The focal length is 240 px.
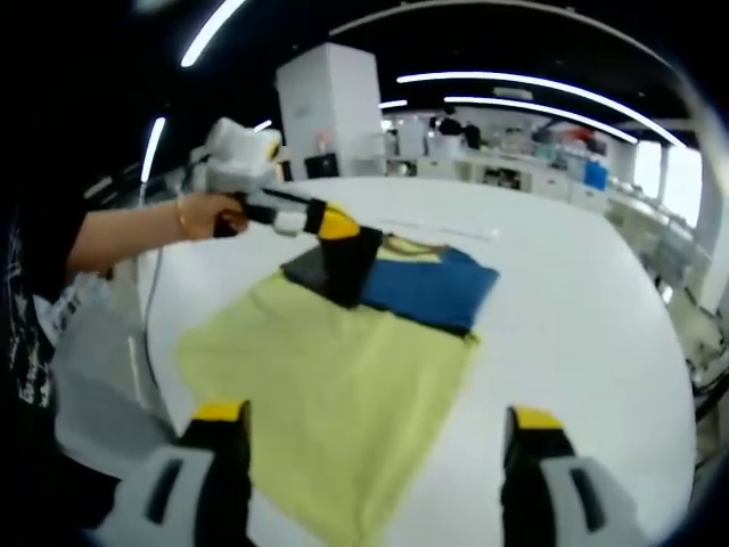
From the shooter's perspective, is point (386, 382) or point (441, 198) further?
point (441, 198)

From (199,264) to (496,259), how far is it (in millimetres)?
700

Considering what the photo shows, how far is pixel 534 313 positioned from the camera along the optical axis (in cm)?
26.0

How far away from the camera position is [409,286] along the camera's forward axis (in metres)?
0.327

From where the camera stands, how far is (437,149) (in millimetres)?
2034

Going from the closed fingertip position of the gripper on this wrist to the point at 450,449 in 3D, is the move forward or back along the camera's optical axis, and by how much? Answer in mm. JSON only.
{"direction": "forward", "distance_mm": 27}

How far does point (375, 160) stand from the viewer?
2537mm

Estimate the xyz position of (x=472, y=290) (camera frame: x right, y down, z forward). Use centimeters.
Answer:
(13.2, -0.8, 30.1)

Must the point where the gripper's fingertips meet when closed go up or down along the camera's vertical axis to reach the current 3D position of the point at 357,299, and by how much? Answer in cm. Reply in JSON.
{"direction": "up", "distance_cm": 5.1}

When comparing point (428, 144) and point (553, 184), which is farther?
point (428, 144)

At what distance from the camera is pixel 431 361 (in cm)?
22.6

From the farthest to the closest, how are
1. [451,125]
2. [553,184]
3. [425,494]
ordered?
1. [451,125]
2. [553,184]
3. [425,494]

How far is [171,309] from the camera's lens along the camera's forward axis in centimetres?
36.3

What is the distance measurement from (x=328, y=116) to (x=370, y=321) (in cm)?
296.0

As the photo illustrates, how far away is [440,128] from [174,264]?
4366mm

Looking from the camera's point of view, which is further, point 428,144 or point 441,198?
point 428,144

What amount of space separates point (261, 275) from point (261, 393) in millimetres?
266

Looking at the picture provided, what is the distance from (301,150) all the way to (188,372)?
325.3 cm

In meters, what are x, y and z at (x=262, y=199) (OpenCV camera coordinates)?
(-0.113, -0.098, 0.212)

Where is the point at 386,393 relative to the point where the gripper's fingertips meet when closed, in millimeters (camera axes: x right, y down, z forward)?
(1, 33, 76)

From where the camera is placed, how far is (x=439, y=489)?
0.422ft

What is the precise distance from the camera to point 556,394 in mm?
168

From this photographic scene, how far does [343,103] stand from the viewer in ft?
7.211

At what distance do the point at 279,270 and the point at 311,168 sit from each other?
2.637 meters

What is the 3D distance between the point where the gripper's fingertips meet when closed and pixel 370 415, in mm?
78

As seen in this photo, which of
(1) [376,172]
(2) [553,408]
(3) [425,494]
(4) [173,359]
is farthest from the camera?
(1) [376,172]

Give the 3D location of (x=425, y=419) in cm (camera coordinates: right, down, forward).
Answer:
(4.4, 10.3, 17.7)
